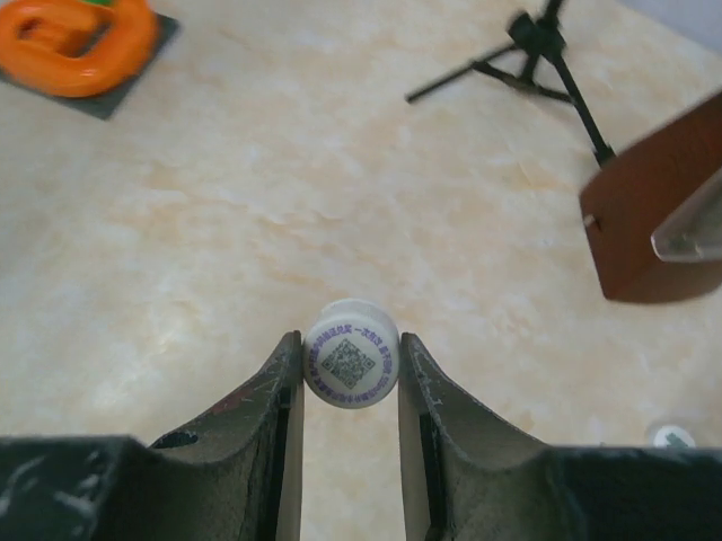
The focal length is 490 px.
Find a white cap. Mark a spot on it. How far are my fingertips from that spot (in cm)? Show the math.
Where the fingertips would meet: pixel (356, 341), depth ≈ 14.9 cm
White cap: pixel (350, 344), depth ≈ 13.4 cm
Ahead = object depth - fingertip depth = 13.4 - 14.9 = -1.5 cm
Right of the fingertips ≈ -0.1 cm
Down from the fingertips ≈ -0.1 cm
Distance = √(ahead² + right² + down²) = √((-1.5)² + (-0.1)² + (-0.1)²) = 1.5 cm
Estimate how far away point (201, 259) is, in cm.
38.8
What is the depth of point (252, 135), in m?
0.434
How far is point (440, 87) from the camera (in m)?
0.436
